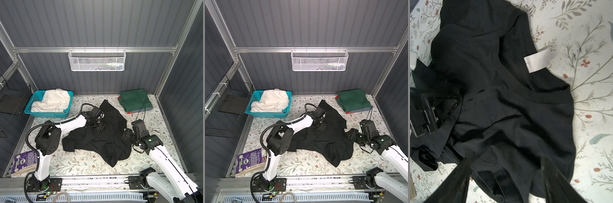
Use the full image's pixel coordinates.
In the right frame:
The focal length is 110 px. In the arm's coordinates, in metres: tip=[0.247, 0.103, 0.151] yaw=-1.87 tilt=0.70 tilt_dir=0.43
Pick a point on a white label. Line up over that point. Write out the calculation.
White label: at (538, 59)
Going straight down, the gripper lands at: (539, 130)
Gap right in the image ≈ -0.001 m
Gap up in the image ≈ 0.122 m
Image right, in the arm's axes = (cos(yaw), sin(yaw)) = (cos(-1.87), sin(-1.87)) = (-0.295, -0.956)
Image up, in the arm's axes = (-sin(yaw), cos(yaw)) = (0.956, -0.295)
Move = gap right × image right + gap up × image up = -0.001 × (-0.295, -0.956) + 0.122 × (0.956, -0.295) = (0.117, -0.035) m
Target = tip + move = (0.247, 0.103) + (0.117, -0.035) = (0.364, 0.068) m
Length of the move = √(0.117² + (-0.035)²) = 0.122 m
Lined up to begin with (within 0.02 m)? 0.122 ≥ 0.02, so no
